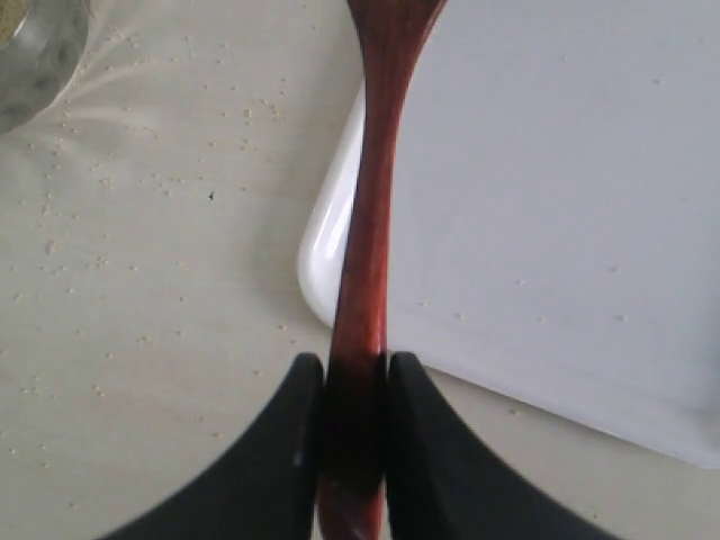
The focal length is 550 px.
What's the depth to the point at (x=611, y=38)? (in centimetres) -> Approximately 25.2 cm
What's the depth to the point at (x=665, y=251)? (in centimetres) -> Approximately 22.7 cm
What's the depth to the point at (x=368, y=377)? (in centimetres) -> Approximately 10.2 cm
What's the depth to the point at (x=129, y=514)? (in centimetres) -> Approximately 23.8 cm
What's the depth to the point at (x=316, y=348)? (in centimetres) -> Approximately 24.2 cm
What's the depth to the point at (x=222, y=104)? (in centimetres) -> Approximately 27.8 cm
